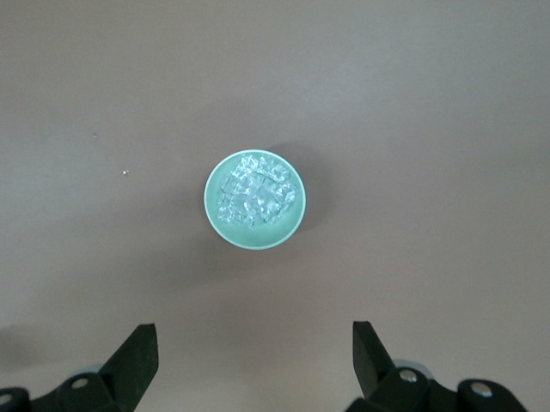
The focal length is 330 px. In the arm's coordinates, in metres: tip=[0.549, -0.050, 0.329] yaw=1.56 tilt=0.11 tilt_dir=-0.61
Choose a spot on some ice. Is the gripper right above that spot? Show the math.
Ice: pixel (254, 197)
Going straight down, the gripper lands at: (280, 205)
Offset right in the picture ≈ -0.036 m
Offset up in the picture ≈ 0.010 m
Picture right, in the arm's axes = (cos(yaw), sin(yaw)) = (cos(1.56), sin(1.56)) = (0.011, 1.000)
Picture up, in the arm's axes = (-sin(yaw), cos(yaw)) = (-1.000, 0.011)
Move = offset right * picture right + offset up * picture up = -0.036 * (0.011, 1.000) + 0.010 * (-1.000, 0.011) = (-0.010, -0.036) m
Goal = tip + move = (0.549, -0.050) + (-0.010, -0.036) = (0.539, -0.086) m
Length of the move = sqrt((-0.010)^2 + (-0.036)^2) = 0.037 m
Lined up (within 0.02 m)? 0.037 >= 0.02, so no
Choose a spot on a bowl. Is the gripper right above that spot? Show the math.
Bowl: pixel (295, 221)
Going straight down, the gripper lands at: (280, 205)
Offset right in the picture ≈ 0.019 m
Offset up in the picture ≈ -0.020 m
Picture right, in the arm's axes = (cos(yaw), sin(yaw)) = (cos(1.56), sin(1.56)) = (0.011, 1.000)
Picture up, in the arm's axes = (-sin(yaw), cos(yaw)) = (-1.000, 0.011)
Move = offset right * picture right + offset up * picture up = 0.019 * (0.011, 1.000) + (-0.020) * (-1.000, 0.011) = (0.020, 0.019) m
Goal = tip + move = (0.549, -0.050) + (0.020, 0.019) = (0.569, -0.031) m
Length of the move = sqrt(0.020^2 + 0.019^2) = 0.028 m
Lined up (within 0.02 m)? 0.028 >= 0.02, so no
